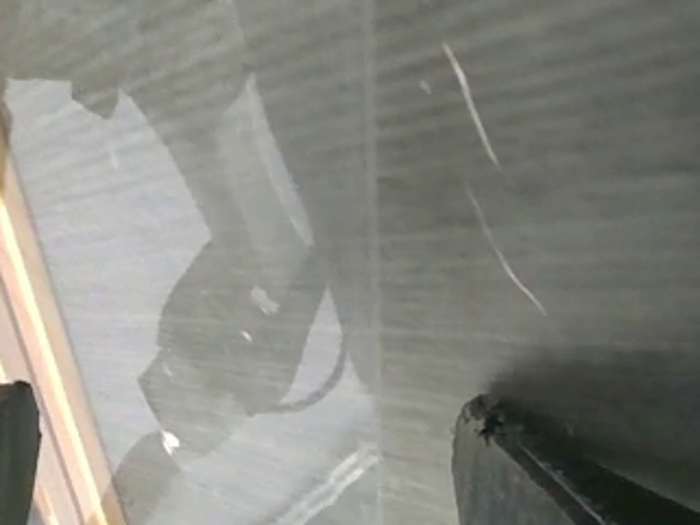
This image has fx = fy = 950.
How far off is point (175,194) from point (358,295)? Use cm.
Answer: 5.3 centimeters
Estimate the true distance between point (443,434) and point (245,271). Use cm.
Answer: 5.2 centimeters
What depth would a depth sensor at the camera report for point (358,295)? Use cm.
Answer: 16.3 centimeters
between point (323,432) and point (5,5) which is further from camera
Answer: point (5,5)
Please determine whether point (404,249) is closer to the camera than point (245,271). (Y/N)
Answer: Y
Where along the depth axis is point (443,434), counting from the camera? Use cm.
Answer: 16.0 centimeters
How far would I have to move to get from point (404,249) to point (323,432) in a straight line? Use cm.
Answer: 5.5 centimeters
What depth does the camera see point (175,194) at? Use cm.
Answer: 19.5 centimeters
